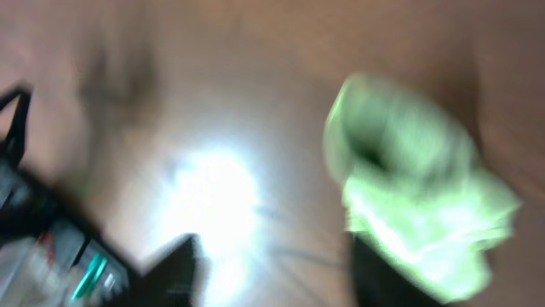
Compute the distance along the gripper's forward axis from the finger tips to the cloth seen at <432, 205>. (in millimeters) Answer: 186
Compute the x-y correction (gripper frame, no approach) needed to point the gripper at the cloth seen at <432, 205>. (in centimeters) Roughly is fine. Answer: right: 18, down: 11
